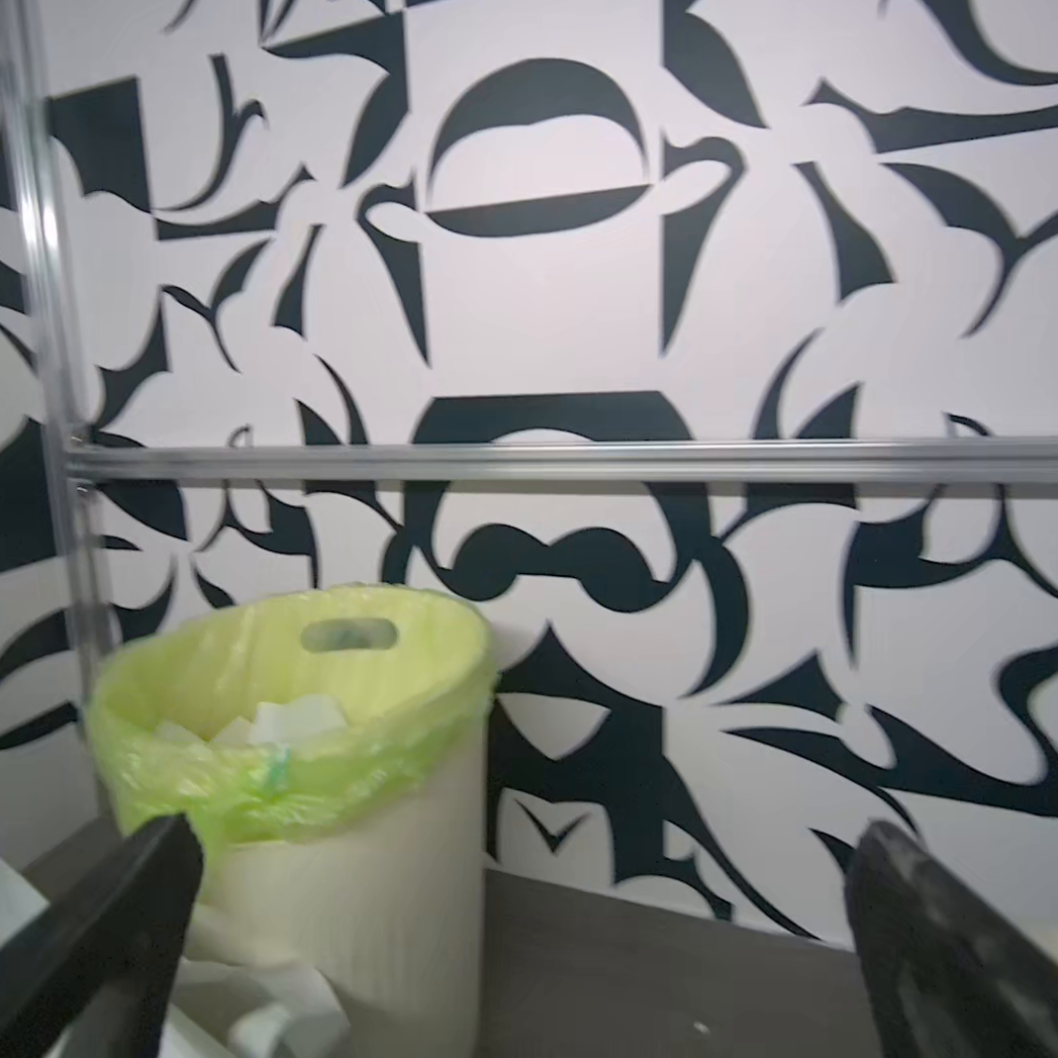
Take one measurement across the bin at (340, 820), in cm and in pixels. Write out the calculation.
Actual size: about 20.9 cm
Edges: (114, 809), (482, 827)
Size in the image = sqrt((482 - 114)^2 + (827 - 809)^2) = 368 px
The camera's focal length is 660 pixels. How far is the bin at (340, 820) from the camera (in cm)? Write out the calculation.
Depth = focal length * actual size / size in the image = 660 * 20.9 / 368 = 37.5 cm
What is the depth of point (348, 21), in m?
0.652
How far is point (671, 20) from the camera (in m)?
0.547
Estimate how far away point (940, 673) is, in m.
0.545
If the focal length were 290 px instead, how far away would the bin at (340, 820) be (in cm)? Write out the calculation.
Depth = focal length * actual size / size in the image = 290 * 20.9 / 368 = 16.5 cm
